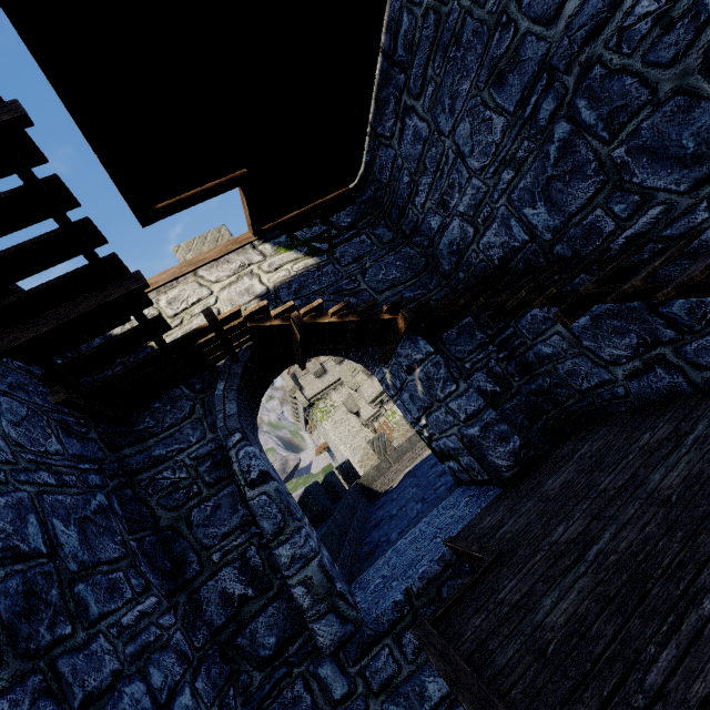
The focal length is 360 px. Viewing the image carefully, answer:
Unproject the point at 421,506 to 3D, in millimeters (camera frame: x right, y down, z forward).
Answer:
(1559, 3576, 8383)

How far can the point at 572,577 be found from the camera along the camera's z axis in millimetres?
2717

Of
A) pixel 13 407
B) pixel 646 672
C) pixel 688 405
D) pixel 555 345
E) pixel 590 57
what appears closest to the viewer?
pixel 646 672

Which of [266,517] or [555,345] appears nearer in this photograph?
[266,517]

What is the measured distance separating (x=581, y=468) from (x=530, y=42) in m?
4.60

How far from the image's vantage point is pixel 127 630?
10.3ft

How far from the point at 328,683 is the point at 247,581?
1.52m

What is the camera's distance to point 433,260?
6.46 metres

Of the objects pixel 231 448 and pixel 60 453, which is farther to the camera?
pixel 231 448

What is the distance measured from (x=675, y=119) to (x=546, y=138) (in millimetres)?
1144

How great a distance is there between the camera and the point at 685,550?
7.37 feet

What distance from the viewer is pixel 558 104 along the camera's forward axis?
11.8ft

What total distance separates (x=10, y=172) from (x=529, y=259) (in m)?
5.63

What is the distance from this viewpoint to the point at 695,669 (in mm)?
1645

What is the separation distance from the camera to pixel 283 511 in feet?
15.3

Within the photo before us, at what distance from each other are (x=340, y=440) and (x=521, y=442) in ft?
117

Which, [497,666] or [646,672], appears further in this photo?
[497,666]

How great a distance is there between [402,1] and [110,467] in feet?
22.7

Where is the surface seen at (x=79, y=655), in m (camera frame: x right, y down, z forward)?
(-1.98, 2.16, 2.55)

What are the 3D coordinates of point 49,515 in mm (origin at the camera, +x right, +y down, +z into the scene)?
(-2692, 1412, 3127)

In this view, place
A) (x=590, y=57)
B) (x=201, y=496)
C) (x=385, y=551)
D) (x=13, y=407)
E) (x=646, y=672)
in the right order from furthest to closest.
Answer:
(x=385, y=551), (x=201, y=496), (x=13, y=407), (x=590, y=57), (x=646, y=672)

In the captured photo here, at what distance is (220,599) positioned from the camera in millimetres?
4426

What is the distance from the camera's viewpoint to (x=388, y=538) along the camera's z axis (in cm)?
780
